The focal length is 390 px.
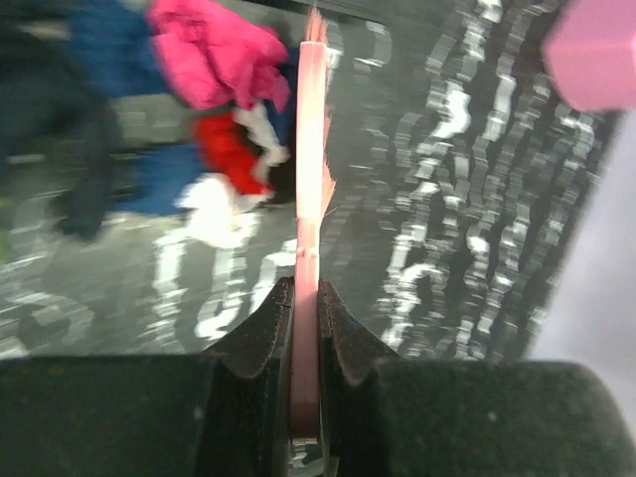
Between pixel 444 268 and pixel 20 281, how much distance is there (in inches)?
13.02

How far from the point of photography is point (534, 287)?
469 millimetres

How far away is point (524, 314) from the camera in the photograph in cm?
48.3

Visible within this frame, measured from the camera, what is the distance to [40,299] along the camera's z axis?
21.5cm

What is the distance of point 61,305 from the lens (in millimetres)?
222

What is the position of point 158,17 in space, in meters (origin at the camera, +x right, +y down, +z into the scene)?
(-0.071, -0.105, 0.180)

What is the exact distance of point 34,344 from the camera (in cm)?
22.2

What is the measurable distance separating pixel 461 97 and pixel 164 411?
32.9cm

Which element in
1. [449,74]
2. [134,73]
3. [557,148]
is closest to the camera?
[134,73]

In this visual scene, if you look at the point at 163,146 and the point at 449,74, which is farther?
the point at 449,74

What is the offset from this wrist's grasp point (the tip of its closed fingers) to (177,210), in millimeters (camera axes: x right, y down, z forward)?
(-72, -36, 67)

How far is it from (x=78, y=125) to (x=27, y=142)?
0.082ft

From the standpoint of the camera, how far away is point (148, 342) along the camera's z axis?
10.09 inches

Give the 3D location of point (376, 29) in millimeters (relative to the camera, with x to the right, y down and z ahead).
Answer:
(42, -137, 249)

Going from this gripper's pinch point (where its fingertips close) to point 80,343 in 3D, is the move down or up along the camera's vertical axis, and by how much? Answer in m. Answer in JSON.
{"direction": "down", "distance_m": 0.044}

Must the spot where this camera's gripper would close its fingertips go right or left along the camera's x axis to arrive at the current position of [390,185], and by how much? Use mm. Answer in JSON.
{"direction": "right", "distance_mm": 64}

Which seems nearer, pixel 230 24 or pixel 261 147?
pixel 230 24

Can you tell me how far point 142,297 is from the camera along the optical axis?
0.24 metres

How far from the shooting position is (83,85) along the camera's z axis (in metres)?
0.17

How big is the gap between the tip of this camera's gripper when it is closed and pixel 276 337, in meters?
0.06

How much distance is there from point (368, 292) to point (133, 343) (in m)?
0.19

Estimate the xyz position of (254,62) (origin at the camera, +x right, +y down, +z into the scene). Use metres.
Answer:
(-0.028, -0.091, 0.196)

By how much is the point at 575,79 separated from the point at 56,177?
0.40 m

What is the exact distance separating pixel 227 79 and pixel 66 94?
7.2 centimetres

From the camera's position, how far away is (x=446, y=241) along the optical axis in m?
0.36

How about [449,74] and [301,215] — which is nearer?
[301,215]

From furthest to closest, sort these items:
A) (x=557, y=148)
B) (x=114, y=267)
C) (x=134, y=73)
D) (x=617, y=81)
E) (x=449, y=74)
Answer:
(x=557, y=148), (x=617, y=81), (x=449, y=74), (x=114, y=267), (x=134, y=73)
